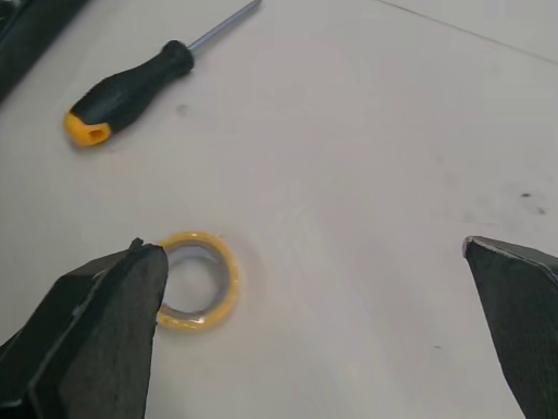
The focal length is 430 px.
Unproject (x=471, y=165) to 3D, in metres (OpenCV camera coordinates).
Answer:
(0.097, -0.022, 0.211)

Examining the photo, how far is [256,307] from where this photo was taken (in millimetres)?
179

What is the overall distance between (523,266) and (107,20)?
25.6 cm

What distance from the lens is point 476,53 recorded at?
9.53 inches

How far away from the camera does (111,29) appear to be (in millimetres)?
246

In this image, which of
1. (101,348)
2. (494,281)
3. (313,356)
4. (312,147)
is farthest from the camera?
(312,147)

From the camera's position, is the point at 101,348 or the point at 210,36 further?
the point at 210,36

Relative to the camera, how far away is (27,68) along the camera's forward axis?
0.762ft

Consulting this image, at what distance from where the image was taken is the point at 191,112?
22.4 cm

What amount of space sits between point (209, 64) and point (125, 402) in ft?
0.661

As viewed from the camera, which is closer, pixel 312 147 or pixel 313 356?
pixel 313 356

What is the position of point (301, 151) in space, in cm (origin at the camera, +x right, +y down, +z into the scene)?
(1.2, -2.9, 21.3)

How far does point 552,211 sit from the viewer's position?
20.1 cm

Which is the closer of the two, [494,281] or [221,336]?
[494,281]

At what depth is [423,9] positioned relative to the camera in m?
0.258

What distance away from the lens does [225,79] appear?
9.22 inches

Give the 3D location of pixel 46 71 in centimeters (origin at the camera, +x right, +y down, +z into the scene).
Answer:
(-12.6, -7.5, 23.2)

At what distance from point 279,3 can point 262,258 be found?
0.164 m

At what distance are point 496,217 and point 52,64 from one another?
0.800 ft

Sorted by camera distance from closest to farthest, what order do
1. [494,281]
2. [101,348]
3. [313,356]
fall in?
[101,348] → [494,281] → [313,356]

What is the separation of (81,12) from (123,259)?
0.226 m

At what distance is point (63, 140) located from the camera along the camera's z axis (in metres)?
0.215

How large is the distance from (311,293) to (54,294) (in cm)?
12.5
